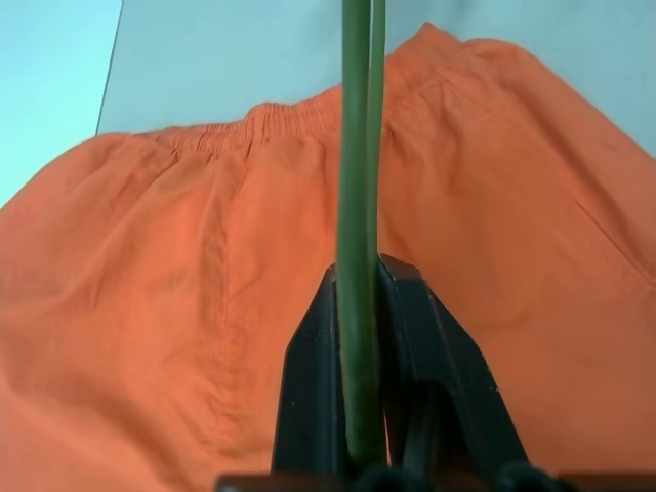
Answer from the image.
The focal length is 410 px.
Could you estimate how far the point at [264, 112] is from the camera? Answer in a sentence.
I'd estimate 233 millimeters.
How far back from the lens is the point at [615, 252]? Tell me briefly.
163 millimeters, roughly.
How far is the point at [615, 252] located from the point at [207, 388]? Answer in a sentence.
I get 184 millimeters.
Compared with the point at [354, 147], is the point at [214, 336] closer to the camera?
no
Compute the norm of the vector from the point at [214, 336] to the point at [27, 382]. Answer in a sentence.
I get 104 millimeters.
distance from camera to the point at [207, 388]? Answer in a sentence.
It's about 183 millimeters away.
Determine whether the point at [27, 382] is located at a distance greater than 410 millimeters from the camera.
no
